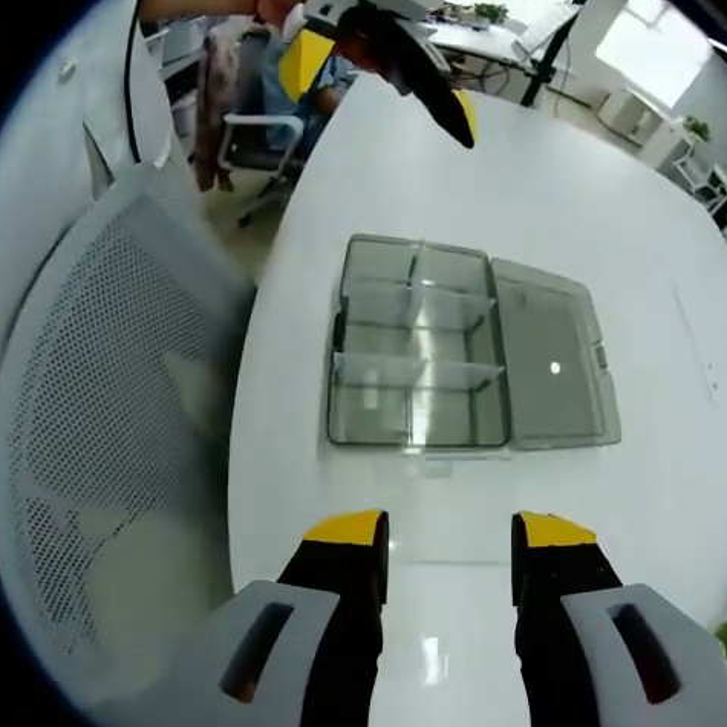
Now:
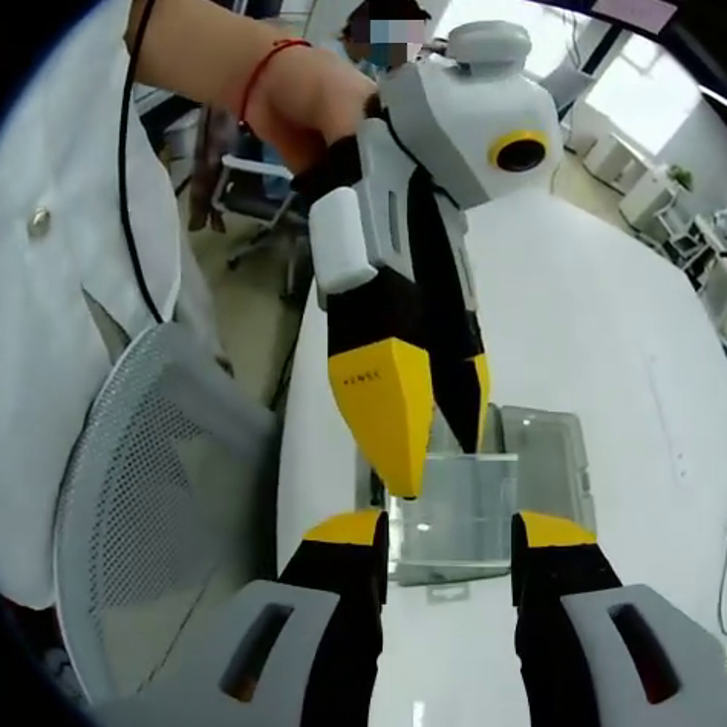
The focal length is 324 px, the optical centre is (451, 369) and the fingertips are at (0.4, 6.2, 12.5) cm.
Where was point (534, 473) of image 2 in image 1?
[537, 338]
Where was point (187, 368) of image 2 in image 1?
[162, 205]
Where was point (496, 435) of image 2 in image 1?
[488, 288]
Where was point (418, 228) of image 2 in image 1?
[378, 35]
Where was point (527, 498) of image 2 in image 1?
[529, 362]
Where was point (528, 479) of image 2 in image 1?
[530, 343]
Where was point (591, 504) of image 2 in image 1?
[610, 384]
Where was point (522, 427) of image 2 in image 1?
[520, 288]
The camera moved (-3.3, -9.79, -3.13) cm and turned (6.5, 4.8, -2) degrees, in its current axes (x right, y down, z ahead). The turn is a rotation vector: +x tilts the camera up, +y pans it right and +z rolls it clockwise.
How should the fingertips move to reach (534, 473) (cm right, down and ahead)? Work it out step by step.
Match in image 1: (537, 338)
Lens distortion: too large to triangulate
Depth by eye ≈ 30.6 cm
Right of the camera ≈ 8.4 cm
Down from the camera ≈ 10.5 cm
Offset = (right, down, depth) - fingertips = (8.4, 10.5, 30.6) - (0.4, 6.2, 12.5) = (8.0, 4.3, 18.1) cm
Is that point where the fingertips would close? no
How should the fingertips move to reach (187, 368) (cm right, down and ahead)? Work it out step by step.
Match in image 1: (162, 205)
Lens distortion: too large to triangulate
Depth by eye ≈ 14.8 cm
Right of the camera ≈ -15.9 cm
Down from the camera ≈ -0.1 cm
Offset = (right, down, depth) - fingertips = (-15.9, -0.1, 14.8) - (0.4, 6.2, 12.5) = (-16.3, -6.3, 2.3) cm
Is that point where the fingertips would close? no
